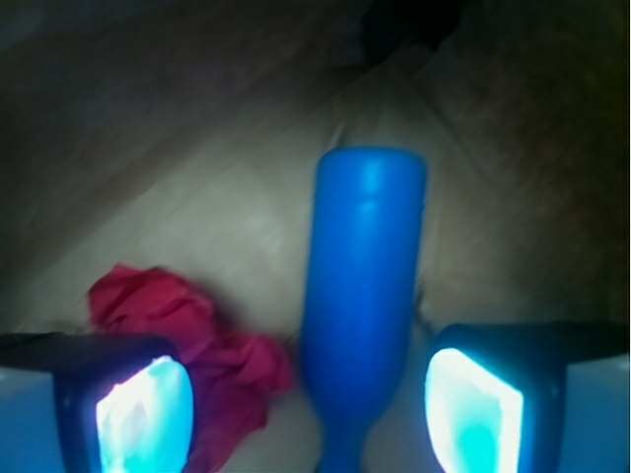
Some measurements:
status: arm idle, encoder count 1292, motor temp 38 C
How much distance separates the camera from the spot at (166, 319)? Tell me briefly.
Maybe 0.079 meters.
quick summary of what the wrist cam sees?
A blue bottle-shaped object and a crumpled red piece of material lie in front of two gripper fingers with glowing cyan-white patches.
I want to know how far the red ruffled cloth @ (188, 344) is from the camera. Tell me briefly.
Around 0.081 meters.
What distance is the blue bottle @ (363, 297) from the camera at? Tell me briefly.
About 0.087 meters.
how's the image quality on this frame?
It's dim and a bit blurry, with dark edges and bright glare on the gripper fingers.
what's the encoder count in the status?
The encoder count is 1292.
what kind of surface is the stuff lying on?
a pale, creased surface
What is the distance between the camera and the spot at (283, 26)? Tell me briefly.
Its depth is about 0.103 meters.
